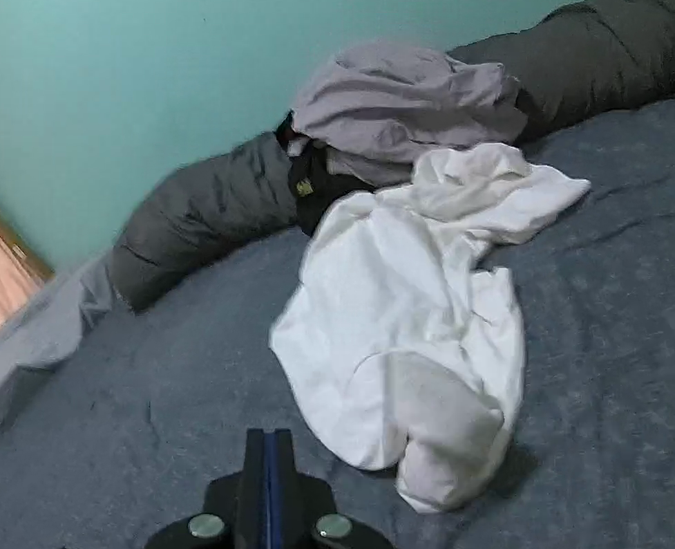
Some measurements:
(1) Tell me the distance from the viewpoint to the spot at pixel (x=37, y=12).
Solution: approx. 1036 mm
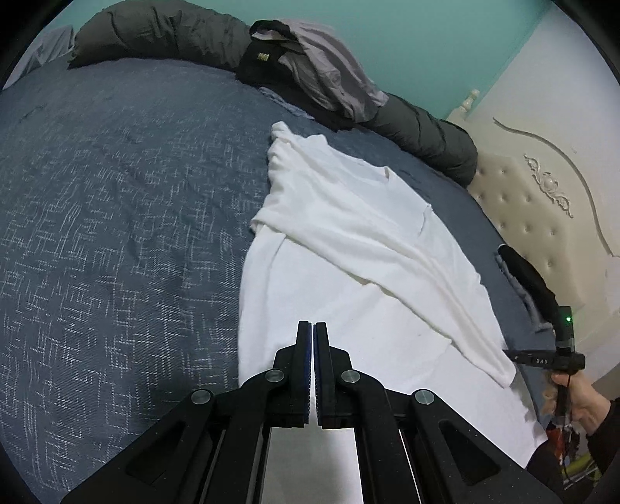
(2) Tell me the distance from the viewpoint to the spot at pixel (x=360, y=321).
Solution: approx. 201 mm
